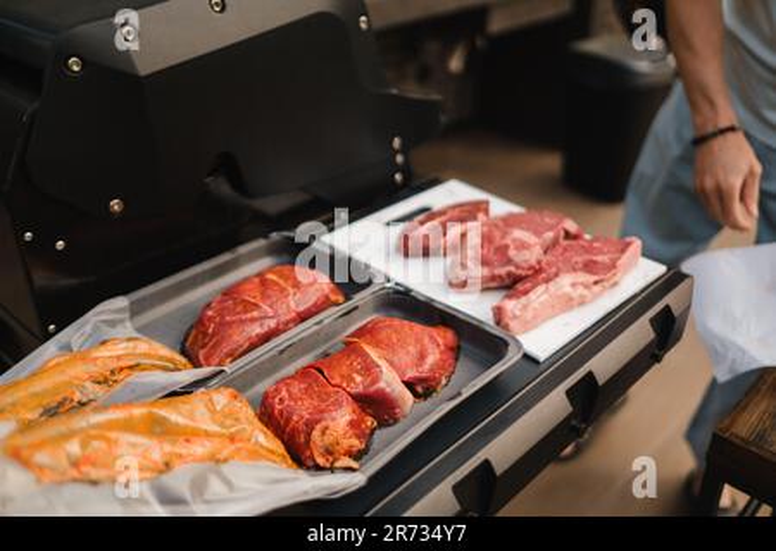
Can you tell how far the black beaded bracelet is from the camera in centimetres? Roughly is fine.
138 centimeters.

I'm curious how long the black beaded bracelet is. Report lengths in centimetres. Roughly is fine.
6 centimeters.

What's the depth of the raw beef cut at x=257, y=312 in this frame in centimetres? Roughly is fine.
117 centimeters.

How long does the raw beef cut at x=257, y=312 measure from end to end in centimetres? Roughly is fine.
18 centimeters.

